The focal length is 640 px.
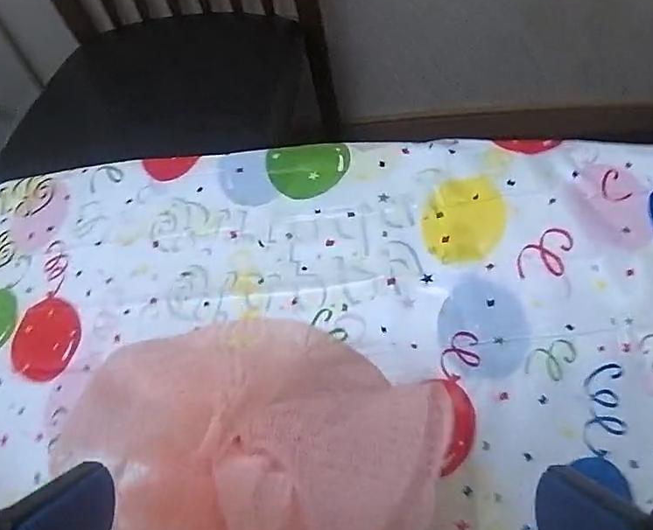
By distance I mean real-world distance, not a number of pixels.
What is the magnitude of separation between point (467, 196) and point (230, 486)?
0.185 meters

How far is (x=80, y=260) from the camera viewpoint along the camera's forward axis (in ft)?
1.070

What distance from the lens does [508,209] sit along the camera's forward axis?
29.2 cm

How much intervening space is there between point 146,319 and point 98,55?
76.9cm

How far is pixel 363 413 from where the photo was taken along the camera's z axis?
0.176 m

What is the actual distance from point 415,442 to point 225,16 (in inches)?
34.39

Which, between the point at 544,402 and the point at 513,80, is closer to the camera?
the point at 544,402

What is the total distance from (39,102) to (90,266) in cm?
69.2

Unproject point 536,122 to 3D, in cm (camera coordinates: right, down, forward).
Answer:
(39.7, -27.5, 118.2)

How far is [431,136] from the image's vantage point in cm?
122.0

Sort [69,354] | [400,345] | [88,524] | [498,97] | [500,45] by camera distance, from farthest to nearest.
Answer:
[498,97] → [500,45] → [69,354] → [400,345] → [88,524]

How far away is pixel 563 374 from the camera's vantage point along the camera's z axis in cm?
25.1

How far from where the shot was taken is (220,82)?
84.1 centimetres

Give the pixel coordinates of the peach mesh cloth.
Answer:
(256,449)

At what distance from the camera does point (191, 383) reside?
17.9 centimetres

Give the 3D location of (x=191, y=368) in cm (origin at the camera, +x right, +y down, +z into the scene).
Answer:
(-3.8, 2.9, 18.1)

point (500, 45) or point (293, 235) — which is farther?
point (500, 45)

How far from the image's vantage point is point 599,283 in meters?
0.267
